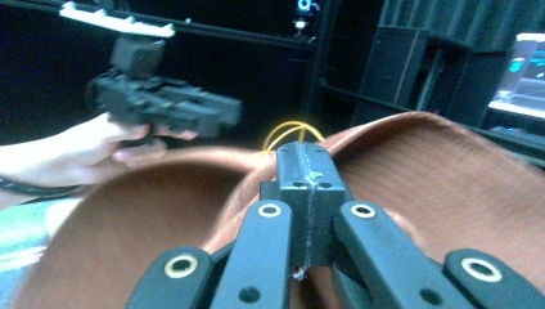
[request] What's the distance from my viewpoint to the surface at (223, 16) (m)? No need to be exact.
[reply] roughly 1.2 meters
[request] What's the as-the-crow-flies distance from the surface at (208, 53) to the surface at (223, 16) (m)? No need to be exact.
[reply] roughly 0.2 meters
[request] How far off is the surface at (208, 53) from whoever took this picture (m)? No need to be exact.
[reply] roughly 1.3 meters
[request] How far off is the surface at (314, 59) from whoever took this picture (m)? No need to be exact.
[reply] roughly 1.6 meters
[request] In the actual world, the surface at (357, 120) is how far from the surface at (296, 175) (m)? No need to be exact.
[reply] roughly 1.6 meters
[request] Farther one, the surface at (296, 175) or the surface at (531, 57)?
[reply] the surface at (531, 57)
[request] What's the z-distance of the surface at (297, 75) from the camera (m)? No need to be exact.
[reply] roughly 1.6 meters
